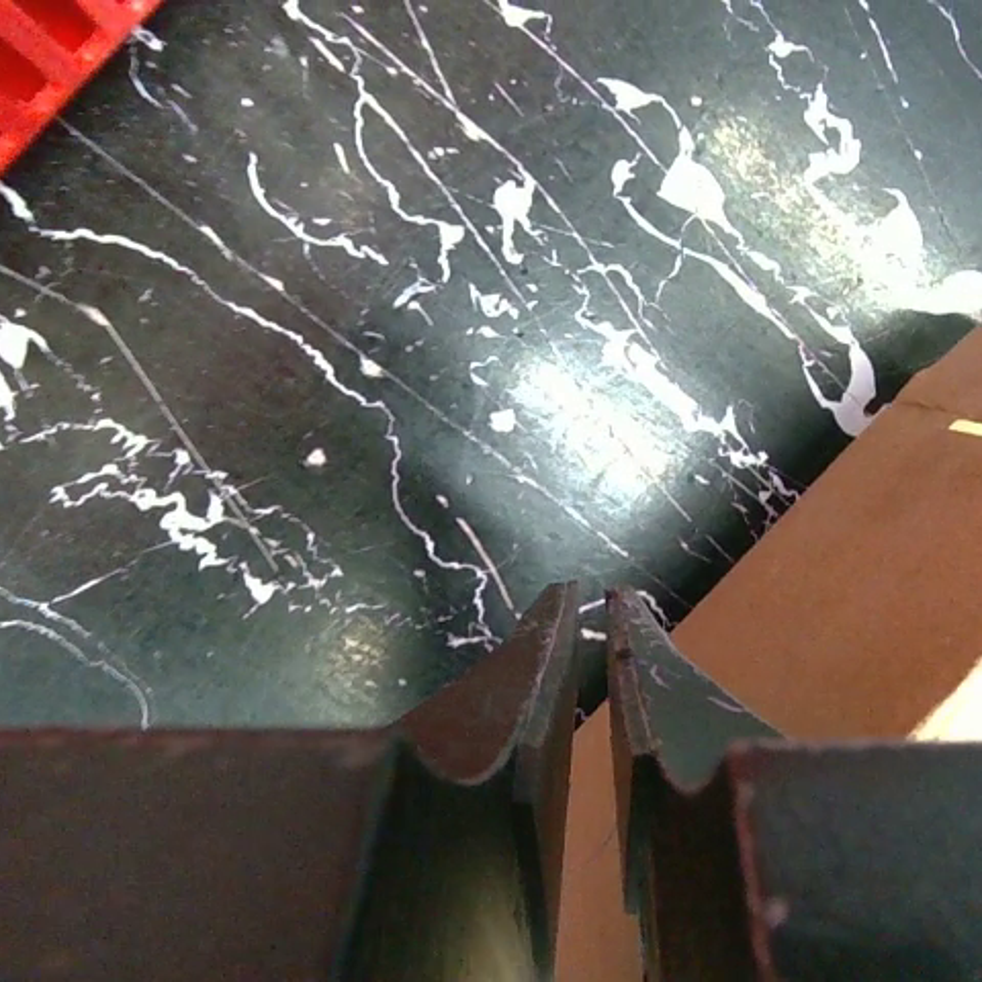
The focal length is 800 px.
I need the approach-axis distance from the fingertips to the red basket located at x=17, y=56. [cm] 8.1
Looking at the gripper, is the red basket off to its left or its right? left
